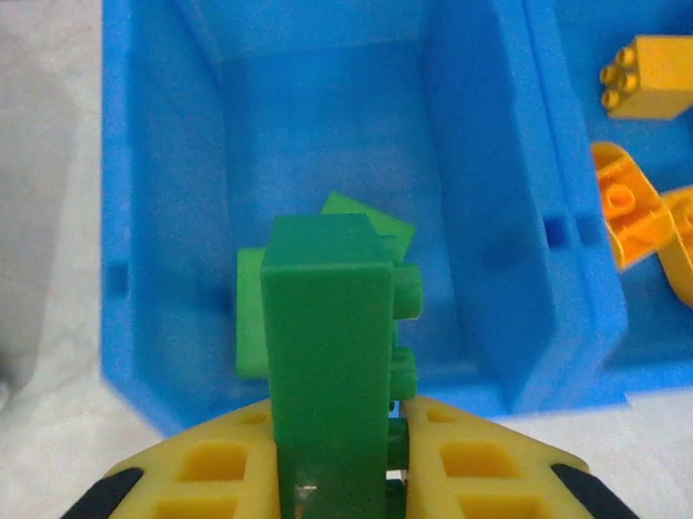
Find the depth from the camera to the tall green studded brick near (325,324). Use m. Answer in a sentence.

I'd estimate 0.061 m.

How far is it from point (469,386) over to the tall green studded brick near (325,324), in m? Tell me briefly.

Looks like 0.138 m.

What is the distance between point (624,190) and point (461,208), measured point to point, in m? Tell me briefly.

Straight line: 0.080 m.

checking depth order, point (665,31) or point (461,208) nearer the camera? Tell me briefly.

Point (461,208), I think.

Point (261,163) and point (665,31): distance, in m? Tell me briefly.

Just about 0.263 m.

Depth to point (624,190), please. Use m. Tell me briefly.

Approximately 0.206 m.

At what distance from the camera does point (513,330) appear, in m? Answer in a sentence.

It's 0.161 m away.

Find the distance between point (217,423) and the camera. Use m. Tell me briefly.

About 0.077 m from the camera.

